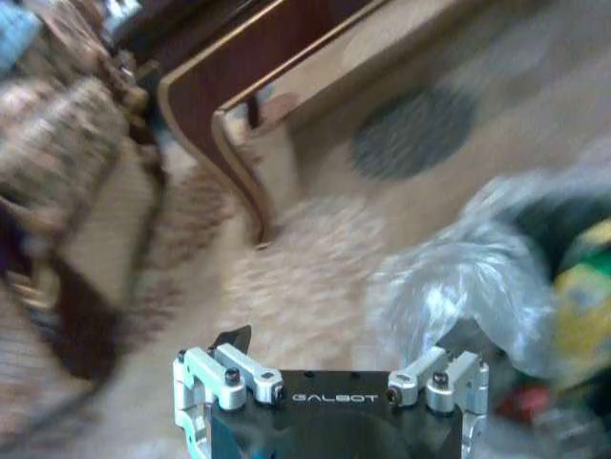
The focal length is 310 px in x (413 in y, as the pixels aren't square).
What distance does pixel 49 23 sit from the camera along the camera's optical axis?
3.651 feet

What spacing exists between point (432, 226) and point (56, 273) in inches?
35.79

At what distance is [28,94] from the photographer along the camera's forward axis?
3.293 ft

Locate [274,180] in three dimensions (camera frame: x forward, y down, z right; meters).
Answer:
(1.108, -0.135, -0.125)

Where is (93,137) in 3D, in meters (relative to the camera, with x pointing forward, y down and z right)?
(0.981, -0.222, -0.689)

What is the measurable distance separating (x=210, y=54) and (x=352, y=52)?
3.158 ft

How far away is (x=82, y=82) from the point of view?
111.4cm

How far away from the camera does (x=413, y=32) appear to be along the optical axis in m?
1.314

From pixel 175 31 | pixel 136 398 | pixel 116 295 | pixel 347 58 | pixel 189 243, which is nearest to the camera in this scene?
pixel 175 31

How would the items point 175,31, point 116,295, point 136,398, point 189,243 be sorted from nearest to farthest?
1. point 175,31
2. point 136,398
3. point 116,295
4. point 189,243

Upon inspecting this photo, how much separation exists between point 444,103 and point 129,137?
1.211 metres

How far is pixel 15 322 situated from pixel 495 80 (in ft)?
4.302

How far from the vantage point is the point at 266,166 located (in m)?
1.183

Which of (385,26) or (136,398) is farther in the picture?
(385,26)

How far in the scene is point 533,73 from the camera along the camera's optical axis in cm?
84.6

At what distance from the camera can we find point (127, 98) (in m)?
1.328

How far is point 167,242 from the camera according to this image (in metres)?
1.188

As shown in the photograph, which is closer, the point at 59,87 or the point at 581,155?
the point at 581,155

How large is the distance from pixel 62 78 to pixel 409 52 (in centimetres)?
132.0

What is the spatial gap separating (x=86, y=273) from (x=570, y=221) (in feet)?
3.501

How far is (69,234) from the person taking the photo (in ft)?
2.720

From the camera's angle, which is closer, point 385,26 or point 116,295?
point 116,295

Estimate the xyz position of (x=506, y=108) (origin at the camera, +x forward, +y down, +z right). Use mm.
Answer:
(814, -241, 520)
